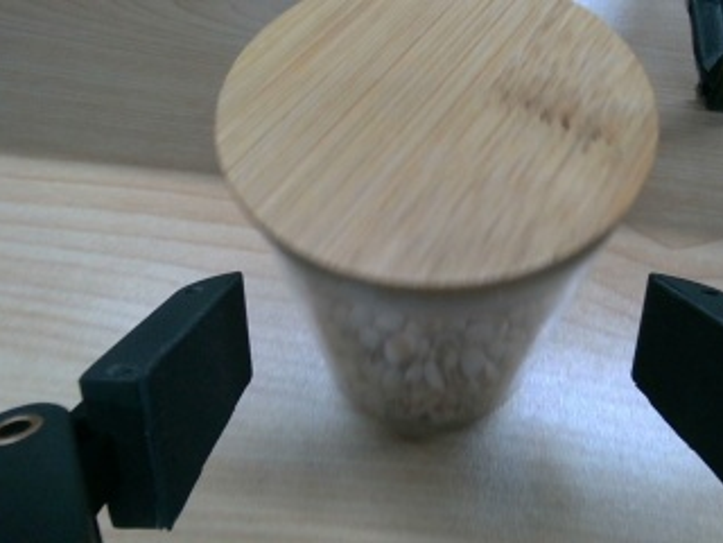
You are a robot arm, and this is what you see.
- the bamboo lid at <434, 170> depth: 95 millimetres
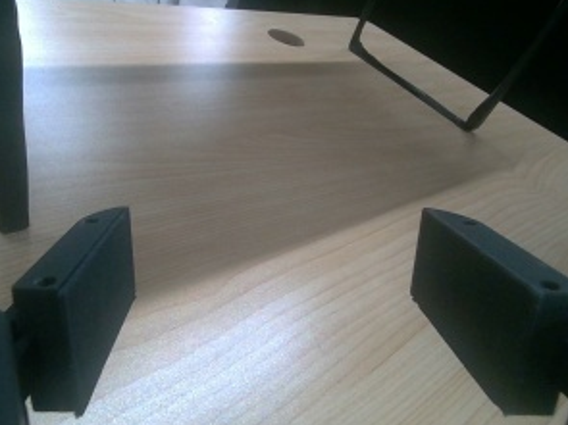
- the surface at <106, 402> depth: 149 millimetres
